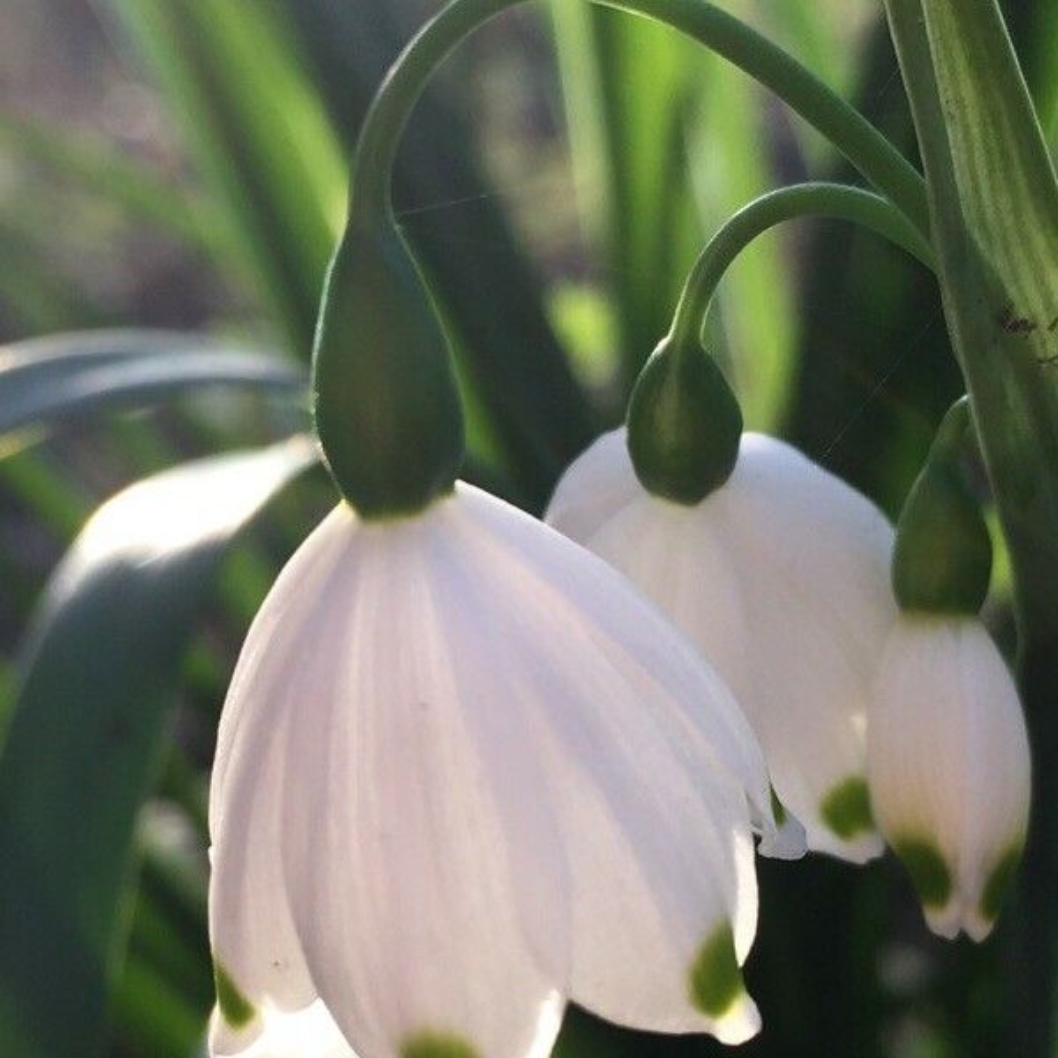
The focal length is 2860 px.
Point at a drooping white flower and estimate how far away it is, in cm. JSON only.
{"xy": [762, 607], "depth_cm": 11.4}
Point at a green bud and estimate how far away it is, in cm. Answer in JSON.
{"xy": [383, 378], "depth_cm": 9.6}
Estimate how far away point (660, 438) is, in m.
0.11
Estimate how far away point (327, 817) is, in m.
0.10
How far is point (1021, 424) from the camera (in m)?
0.10
